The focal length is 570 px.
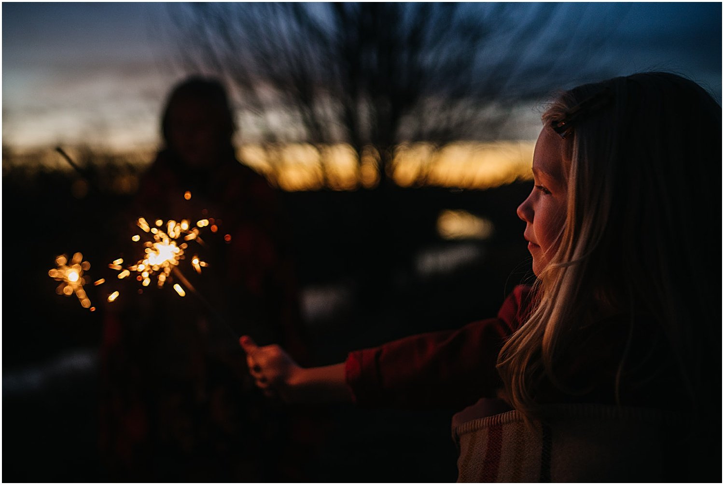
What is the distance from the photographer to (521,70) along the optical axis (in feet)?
14.1

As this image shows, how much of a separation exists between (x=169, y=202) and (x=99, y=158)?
1870mm

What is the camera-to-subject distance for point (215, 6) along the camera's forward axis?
12.8ft

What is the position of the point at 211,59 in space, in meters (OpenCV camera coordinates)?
(-1.06, -1.29, 4.03)

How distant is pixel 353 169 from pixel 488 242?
5.18 ft

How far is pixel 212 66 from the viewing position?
4051mm

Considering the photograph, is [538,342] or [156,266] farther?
[156,266]

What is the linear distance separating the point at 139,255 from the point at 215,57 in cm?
269

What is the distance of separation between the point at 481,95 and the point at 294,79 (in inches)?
58.1

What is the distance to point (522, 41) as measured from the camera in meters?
4.14

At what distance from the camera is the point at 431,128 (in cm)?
474

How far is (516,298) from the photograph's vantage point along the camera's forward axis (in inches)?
54.6

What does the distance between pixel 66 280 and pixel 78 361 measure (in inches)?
144

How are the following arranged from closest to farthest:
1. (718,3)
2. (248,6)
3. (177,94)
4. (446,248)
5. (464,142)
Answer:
1. (177,94)
2. (718,3)
3. (248,6)
4. (464,142)
5. (446,248)

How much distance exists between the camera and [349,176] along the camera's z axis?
5137mm

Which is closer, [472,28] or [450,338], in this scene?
[450,338]

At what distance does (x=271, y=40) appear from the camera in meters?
4.23

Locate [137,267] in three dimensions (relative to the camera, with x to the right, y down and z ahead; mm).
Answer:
(-547, 62, 1397)

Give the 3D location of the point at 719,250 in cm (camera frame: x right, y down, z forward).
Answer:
(63, 1, 102)

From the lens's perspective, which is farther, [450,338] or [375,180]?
[375,180]

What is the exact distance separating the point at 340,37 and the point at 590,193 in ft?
12.7

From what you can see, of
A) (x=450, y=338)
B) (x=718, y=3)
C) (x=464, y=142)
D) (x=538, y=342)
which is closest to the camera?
(x=538, y=342)

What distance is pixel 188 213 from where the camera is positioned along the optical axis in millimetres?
2541
